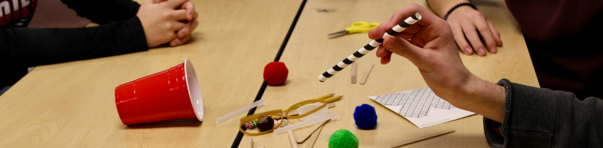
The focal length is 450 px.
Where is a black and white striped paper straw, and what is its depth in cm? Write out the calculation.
Location: (369, 47)
Edge pixels: (318, 79), (419, 15)
Span in the image = √((419 - 318)² + (79 - 15)²) = 120 px
Real span ≈ 15.6 cm
Distance = focal length · real span / span in the image = 450 · 15.6 / 120 = 58.5 cm
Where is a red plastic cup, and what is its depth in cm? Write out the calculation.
Location: (161, 96)
Edge pixels: (116, 105), (199, 88)
Span in the image = √((199 - 116)² + (105 - 88)²) = 85 px
Real span ≈ 12.4 cm
Distance = focal length · real span / span in the image = 450 · 12.4 / 85 = 65.6 cm
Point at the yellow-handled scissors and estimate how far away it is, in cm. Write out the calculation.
Location: (358, 28)
Edge pixels: (329, 34), (378, 23)
Span in the image = √((378 - 329)² + (34 - 23)²) = 50 px
Real span ≈ 11.5 cm
Distance = focal length · real span / span in the image = 450 · 11.5 / 50 = 103.5 cm
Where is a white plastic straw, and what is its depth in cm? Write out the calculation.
Location: (305, 124)
Edge pixels: (274, 132), (336, 115)
Span in the image = √((336 - 274)² + (132 - 115)²) = 64 px
Real span ≈ 9.5 cm
Distance = focal length · real span / span in the image = 450 · 9.5 / 64 = 66.8 cm
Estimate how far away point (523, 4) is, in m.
0.917
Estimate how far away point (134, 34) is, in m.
0.968
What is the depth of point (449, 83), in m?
0.571
